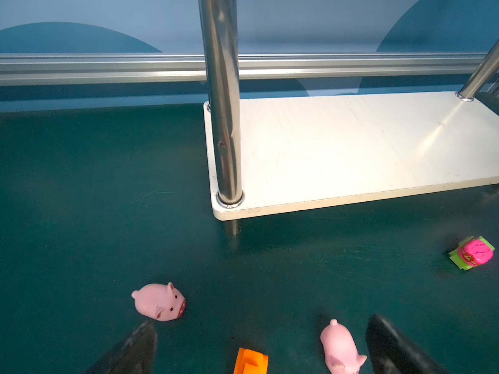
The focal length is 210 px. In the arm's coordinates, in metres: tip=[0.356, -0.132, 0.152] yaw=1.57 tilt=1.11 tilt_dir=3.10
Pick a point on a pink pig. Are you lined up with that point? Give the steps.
Pink pig: pixel (343, 359)
Spot straight below the gripper: (245, 353)
Error right in the image ≈ 0.090 m
Error up in the image ≈ -0.006 m
Image right, in the arm's axes = (cos(yaw), sin(yaw)) = (cos(1.57), sin(1.57)) = (0.001, 1.000)
Image up, in the arm's axes = (-sin(yaw), cos(yaw)) = (-1.000, 0.001)
Move = error right * image right + error up * image up = 0.090 * (0.001, 1.000) + (-0.006) * (-1.000, 0.001) = (0.006, 0.090) m
Target = tip + move = (0.356, -0.132) + (0.006, 0.090) = (0.362, -0.042) m
Length of the move = sqrt(0.006^2 + 0.090^2) = 0.090 m
Lined up (within 0.02 m)? 0.090 >= 0.02, so no
